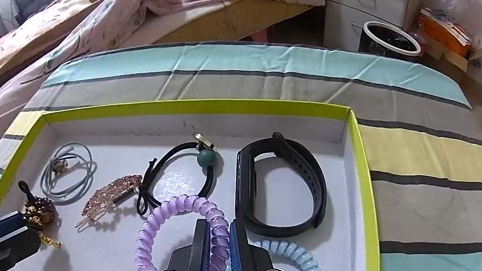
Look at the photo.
Operator: Treated as a south-up map, would the black wristband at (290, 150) lie to the north of the purple coil? Format: JSON
Robot: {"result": "no"}
Operator: Turned a quarter turn clockwise, would the black wristband sit above the purple coil in the picture? Format: JSON
Robot: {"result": "no"}
Operator: If the image is cropped to the columns between its left edge and the black wristband's center, is the purple coil's center inside the crop? Format: JSON
Robot: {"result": "yes"}
